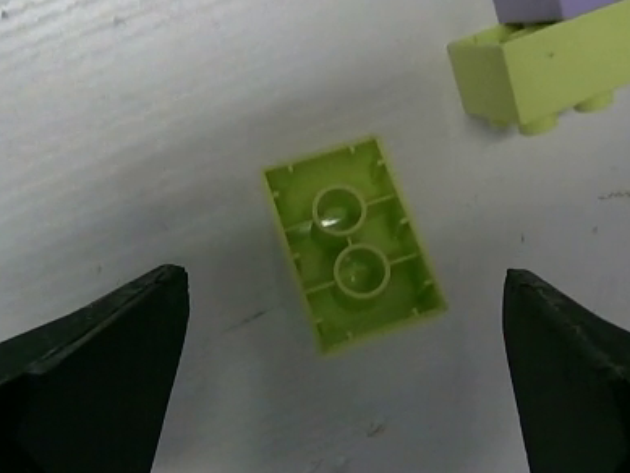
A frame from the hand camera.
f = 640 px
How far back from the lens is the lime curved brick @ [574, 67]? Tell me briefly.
The depth is 0.139 m.
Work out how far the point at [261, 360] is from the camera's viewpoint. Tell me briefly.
It's roughly 0.178 m from the lens.
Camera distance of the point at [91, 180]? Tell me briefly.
That's 0.157 m.
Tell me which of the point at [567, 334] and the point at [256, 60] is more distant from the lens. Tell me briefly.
My answer is the point at [256, 60].
